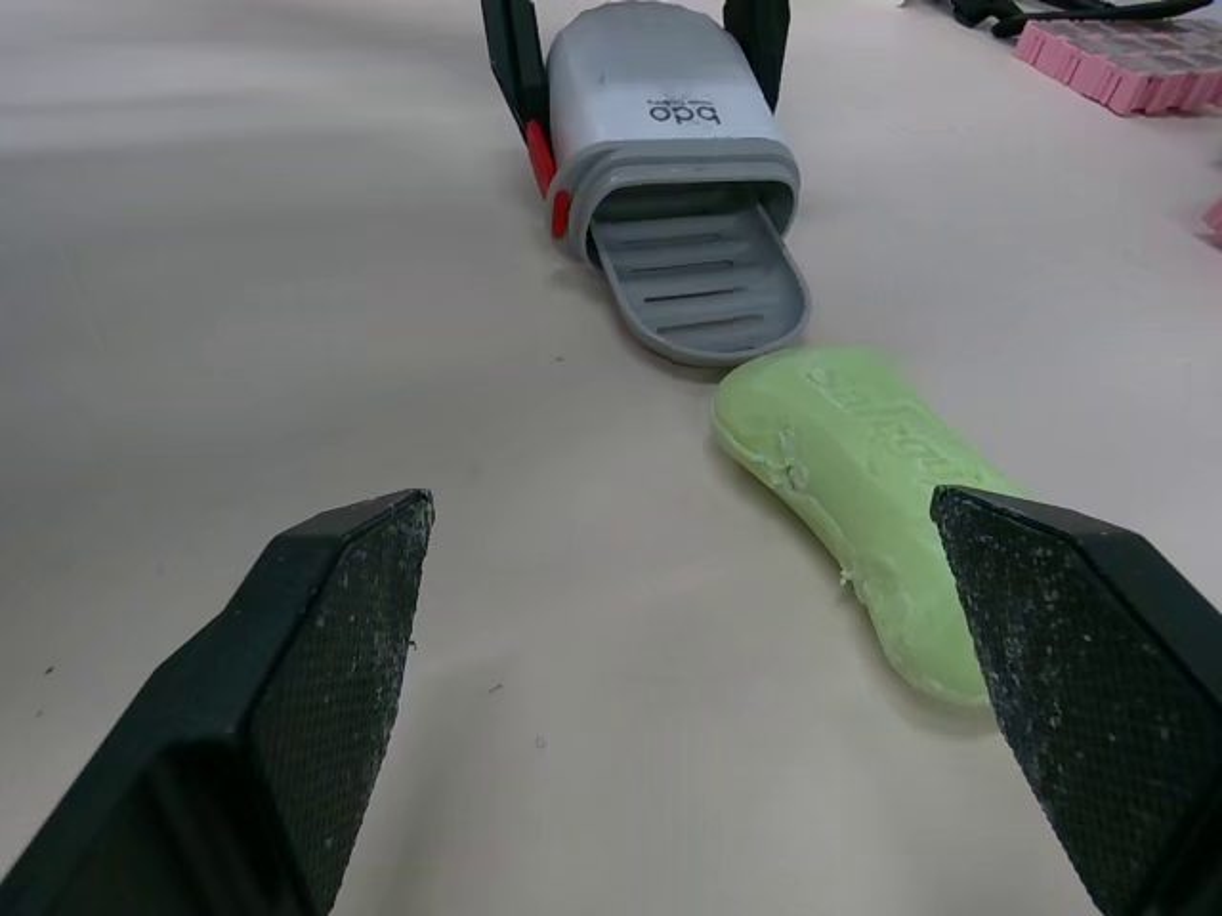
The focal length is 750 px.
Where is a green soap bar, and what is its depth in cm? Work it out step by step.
Position in the image: (825, 424)
Opposite edges: (834, 556), (972, 450)
Apparent span = sqrt((972 - 834)**2 + (556 - 450)**2) = 174 px
Real span ~ 3.6 cm
Distance = focal length * real span / apparent span = 750 * 3.6 / 174 = 15.5 cm
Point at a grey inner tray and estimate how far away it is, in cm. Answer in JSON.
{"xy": [707, 285], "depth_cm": 21.6}
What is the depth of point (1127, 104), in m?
0.39
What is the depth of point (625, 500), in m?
0.16
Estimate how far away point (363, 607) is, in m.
0.08
